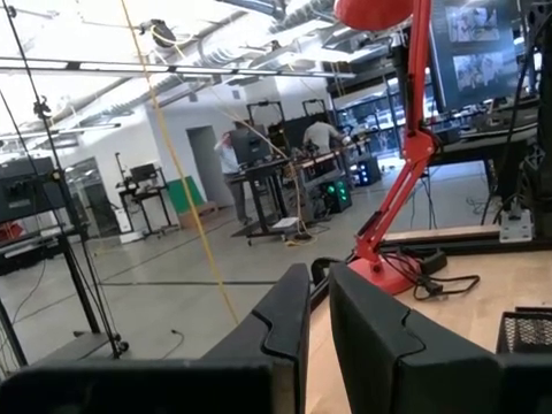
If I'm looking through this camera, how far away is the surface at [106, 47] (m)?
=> ~4.38 metres
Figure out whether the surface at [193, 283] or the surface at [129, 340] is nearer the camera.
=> the surface at [129, 340]
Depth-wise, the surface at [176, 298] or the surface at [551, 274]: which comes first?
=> the surface at [551, 274]
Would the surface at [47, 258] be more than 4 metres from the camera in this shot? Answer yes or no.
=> no
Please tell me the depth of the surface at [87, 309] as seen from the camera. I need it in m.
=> ~2.79 metres
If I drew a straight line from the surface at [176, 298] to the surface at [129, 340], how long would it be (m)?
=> ~0.73 metres
